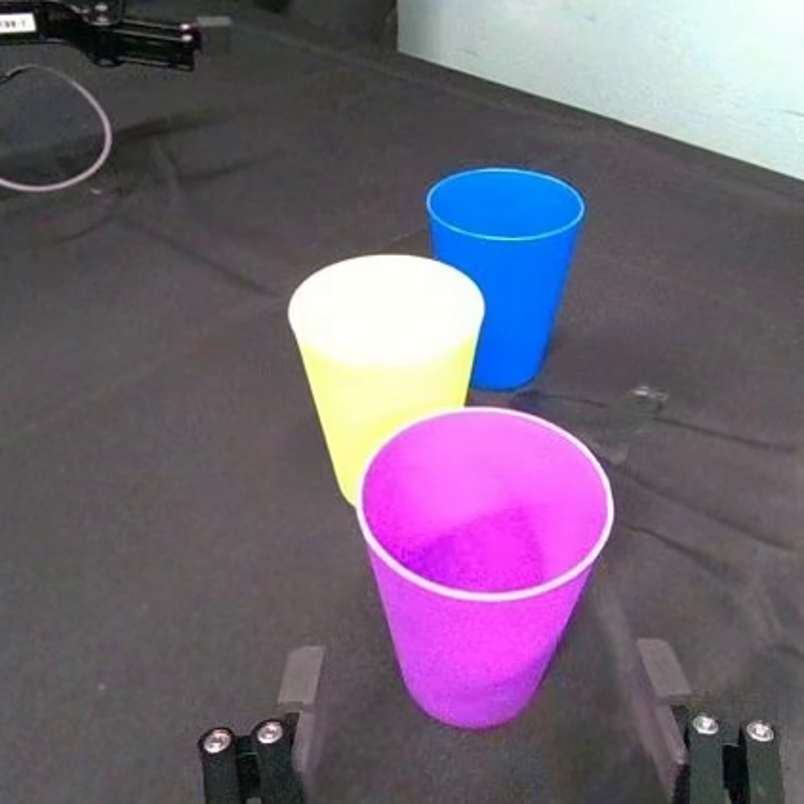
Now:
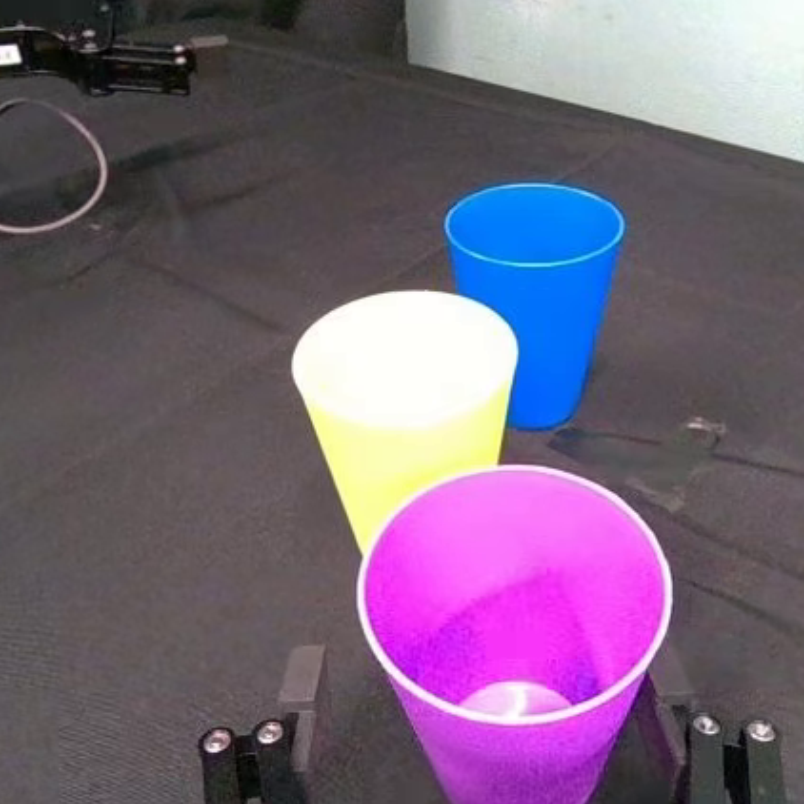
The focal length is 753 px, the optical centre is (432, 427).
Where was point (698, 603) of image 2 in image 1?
[631, 539]
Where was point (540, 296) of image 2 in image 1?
[508, 266]
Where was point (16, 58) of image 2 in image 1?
[31, 26]
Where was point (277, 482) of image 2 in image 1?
[265, 426]
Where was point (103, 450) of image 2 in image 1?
[106, 392]
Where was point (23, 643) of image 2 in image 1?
[35, 553]
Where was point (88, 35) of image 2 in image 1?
[101, 8]
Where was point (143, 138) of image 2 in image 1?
[140, 109]
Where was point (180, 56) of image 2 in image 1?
[185, 33]
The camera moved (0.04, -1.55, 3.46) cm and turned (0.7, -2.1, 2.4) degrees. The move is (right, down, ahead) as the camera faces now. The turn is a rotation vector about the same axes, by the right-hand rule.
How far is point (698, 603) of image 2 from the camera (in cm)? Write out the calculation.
Same point in image 1: (631, 539)
Lens distortion: small
Without the rotation = (631, 539) rotated by (-0.7, 2.1, -2.4) degrees = (666, 541)
Disparity in y = 541 − 603 = -62 px
Pixels from centre = 541 − 427 = 114 px
Depth = (focal length × move down − pixels from centre × move ahead) / disparity = (753 × (-1.55) − 114 × 3.46) / (-62) = (-1167.15 − 394.44) / (-62) = -1561.59 / (-62) = 25.2 cm
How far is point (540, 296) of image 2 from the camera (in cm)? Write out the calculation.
Same point in image 1: (508, 266)
Lens distortion: small
Without the rotation = (508, 266) rotated by (-0.7, 2.1, -2.4) degrees = (529, 271)
Disparity in y = 271 − 296 = -25 px
Pixels from centre = 271 − 427 = -156 px
Depth = (focal length × move down − pixels from centre × move ahead) / disparity = (753 × (-1.55) − (-156) × 3.46) / (-25) = (-1167.15 − (-539.76)) / (-25) = -627.39 / (-25) = 25.1 cm
